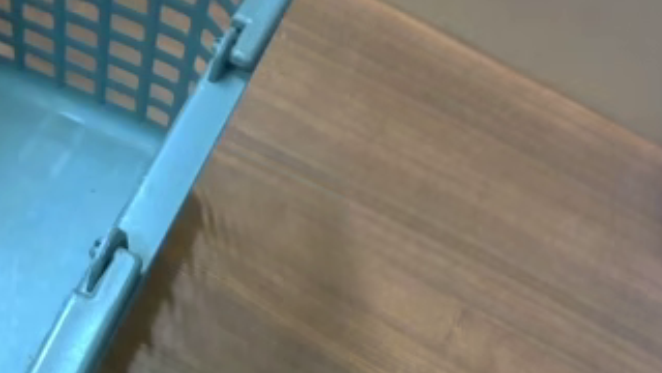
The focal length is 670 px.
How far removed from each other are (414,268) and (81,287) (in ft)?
1.347

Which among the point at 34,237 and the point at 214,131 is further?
the point at 34,237

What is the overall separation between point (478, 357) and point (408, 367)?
60mm

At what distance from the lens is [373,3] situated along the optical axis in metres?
0.735

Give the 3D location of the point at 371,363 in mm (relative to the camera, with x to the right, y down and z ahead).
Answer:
(29, 134, 507)

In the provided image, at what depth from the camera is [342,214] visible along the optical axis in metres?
0.576

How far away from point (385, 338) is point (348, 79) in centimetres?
26.1

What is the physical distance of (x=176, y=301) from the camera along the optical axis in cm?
48.9

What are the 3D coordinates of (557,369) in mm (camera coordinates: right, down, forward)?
(176, 145, 550)

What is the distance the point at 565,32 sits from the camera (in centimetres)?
68.8

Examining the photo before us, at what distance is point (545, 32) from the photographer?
2.283ft

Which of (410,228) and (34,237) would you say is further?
(410,228)

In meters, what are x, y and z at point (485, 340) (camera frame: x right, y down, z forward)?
(0.119, 0.123, 0.546)

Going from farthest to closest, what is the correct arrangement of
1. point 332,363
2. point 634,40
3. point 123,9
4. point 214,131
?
1. point 634,40
2. point 332,363
3. point 123,9
4. point 214,131

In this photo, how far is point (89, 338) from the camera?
0.567 ft

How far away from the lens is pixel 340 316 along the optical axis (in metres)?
0.522

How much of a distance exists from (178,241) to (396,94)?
0.268m

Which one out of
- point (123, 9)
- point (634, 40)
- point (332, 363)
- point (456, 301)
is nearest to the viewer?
point (123, 9)

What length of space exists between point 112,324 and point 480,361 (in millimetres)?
403

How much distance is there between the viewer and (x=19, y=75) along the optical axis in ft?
1.741

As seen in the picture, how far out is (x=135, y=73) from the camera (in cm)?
48.7

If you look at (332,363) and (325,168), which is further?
(325,168)

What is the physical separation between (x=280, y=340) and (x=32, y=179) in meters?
0.228
